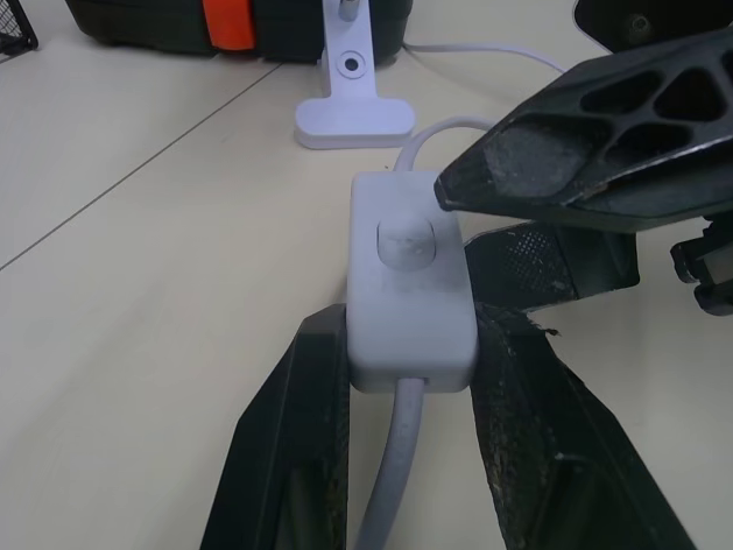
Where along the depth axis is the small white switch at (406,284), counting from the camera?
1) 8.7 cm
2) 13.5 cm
1
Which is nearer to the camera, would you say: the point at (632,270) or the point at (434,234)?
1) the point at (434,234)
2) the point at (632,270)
1
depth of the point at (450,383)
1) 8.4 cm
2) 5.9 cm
1
